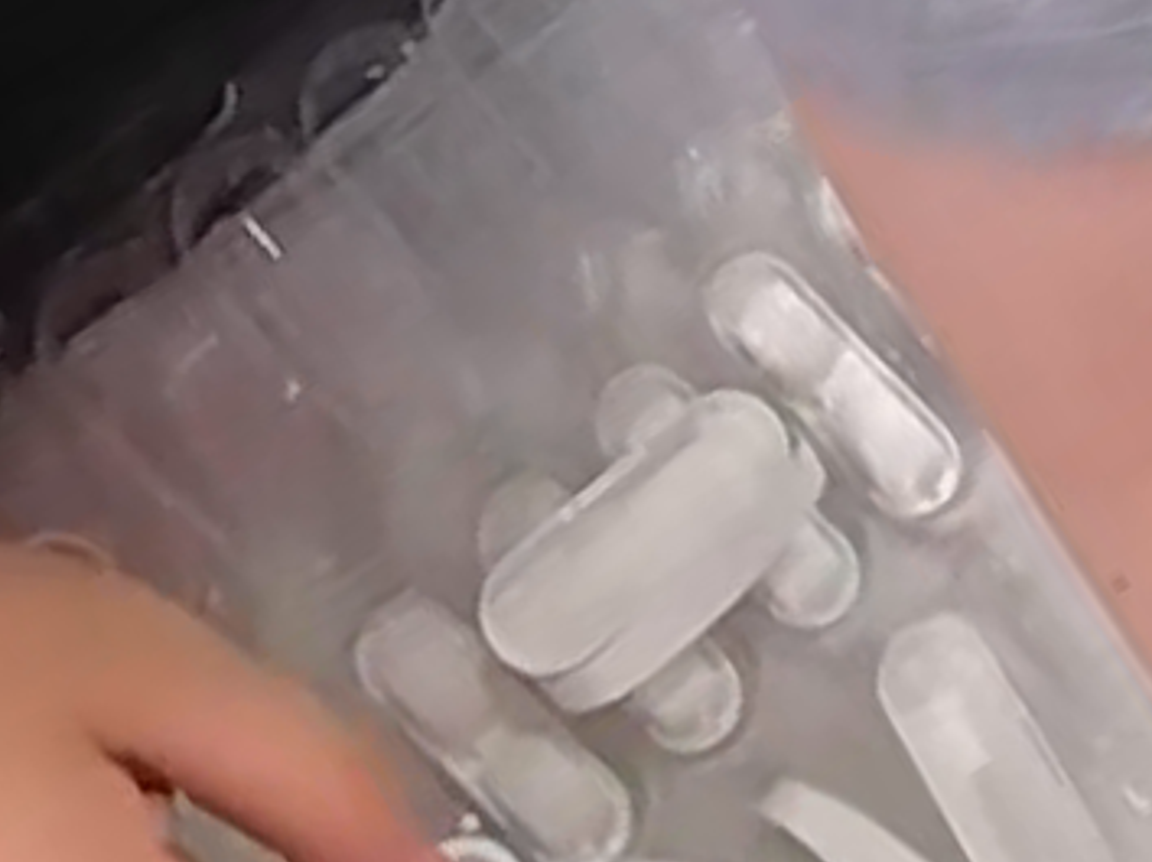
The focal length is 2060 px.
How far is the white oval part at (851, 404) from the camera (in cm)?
41.1
